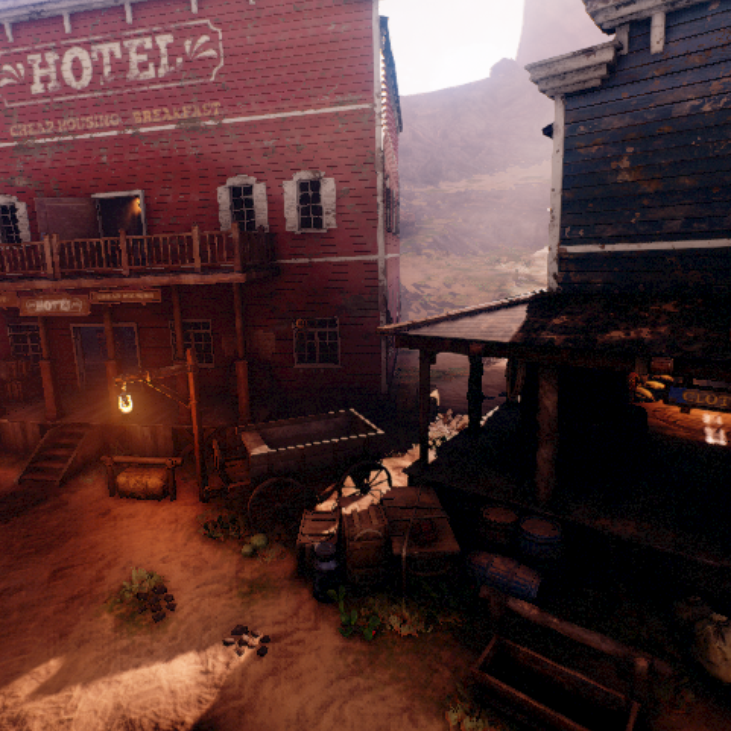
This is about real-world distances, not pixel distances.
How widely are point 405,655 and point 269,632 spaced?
6.12ft

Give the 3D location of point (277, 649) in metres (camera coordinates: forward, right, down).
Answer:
(6.61, -1.21, 3.78)

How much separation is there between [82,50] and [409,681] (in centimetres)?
1721

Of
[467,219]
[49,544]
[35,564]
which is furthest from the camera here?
[467,219]

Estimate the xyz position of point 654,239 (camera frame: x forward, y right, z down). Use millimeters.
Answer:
(8168, 4554, -2036)

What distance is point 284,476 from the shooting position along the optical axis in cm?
909

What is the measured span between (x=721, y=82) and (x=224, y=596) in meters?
10.5

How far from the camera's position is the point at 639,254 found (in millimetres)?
8320

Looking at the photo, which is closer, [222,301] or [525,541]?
[525,541]

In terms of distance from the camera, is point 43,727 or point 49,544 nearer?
point 43,727

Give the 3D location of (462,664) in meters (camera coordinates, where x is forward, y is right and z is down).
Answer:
(6.49, 1.19, 3.76)

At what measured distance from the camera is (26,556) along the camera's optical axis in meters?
8.46

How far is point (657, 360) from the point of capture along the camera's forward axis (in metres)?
6.40

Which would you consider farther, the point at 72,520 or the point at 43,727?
the point at 72,520

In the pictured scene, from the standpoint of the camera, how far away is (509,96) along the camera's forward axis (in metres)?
67.2

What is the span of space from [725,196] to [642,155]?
1308mm

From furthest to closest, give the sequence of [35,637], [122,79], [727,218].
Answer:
1. [122,79]
2. [727,218]
3. [35,637]

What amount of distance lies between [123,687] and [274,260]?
10.4m

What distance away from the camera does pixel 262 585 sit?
7820mm

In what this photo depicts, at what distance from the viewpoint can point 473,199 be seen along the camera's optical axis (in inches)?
2024

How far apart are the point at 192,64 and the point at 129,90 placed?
6.79 feet

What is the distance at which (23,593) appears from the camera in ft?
24.7

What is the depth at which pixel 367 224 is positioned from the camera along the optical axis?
44.2 ft
